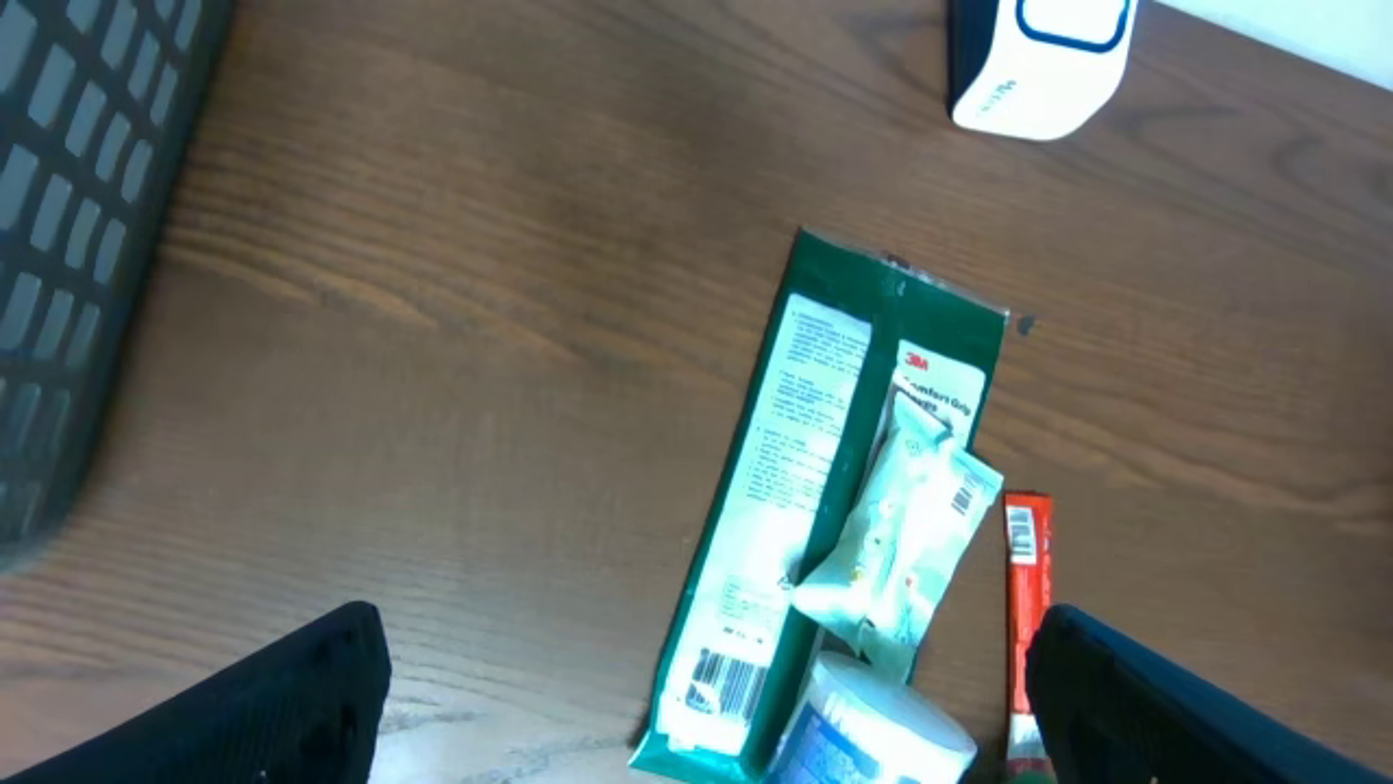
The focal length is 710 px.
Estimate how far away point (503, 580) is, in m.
0.354
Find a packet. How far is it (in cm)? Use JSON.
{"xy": [873, 589], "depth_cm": 35.2}
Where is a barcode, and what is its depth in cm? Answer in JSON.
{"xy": [728, 678], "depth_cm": 35.9}
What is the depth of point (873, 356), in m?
0.402
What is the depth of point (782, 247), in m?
0.414
